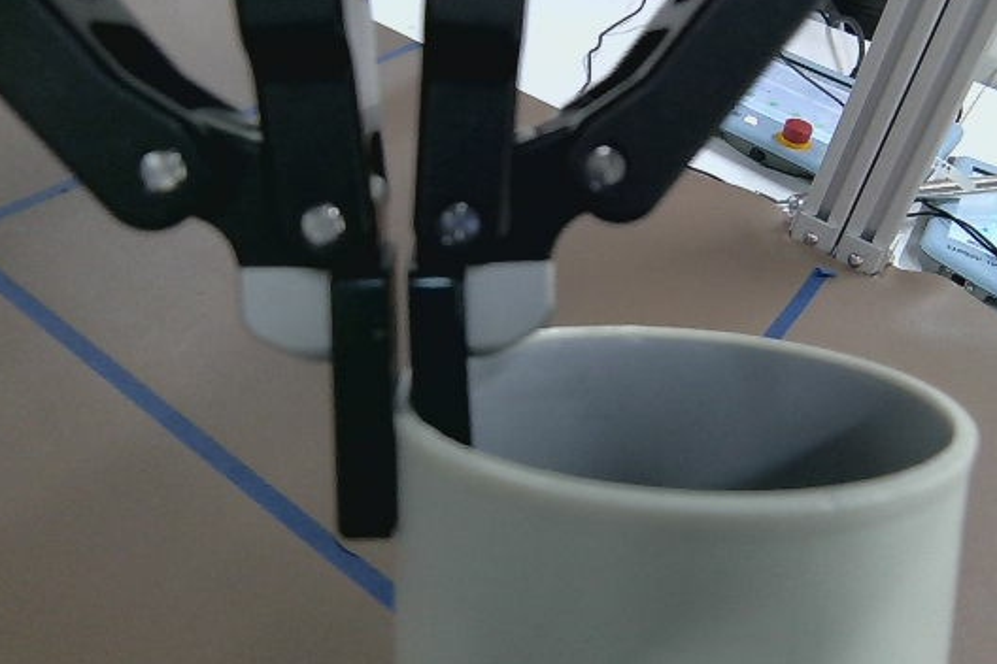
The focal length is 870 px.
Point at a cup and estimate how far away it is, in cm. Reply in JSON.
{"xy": [678, 514], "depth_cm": 9.9}
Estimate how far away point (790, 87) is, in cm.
100.1
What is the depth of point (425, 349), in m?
0.122
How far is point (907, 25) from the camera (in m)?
0.513
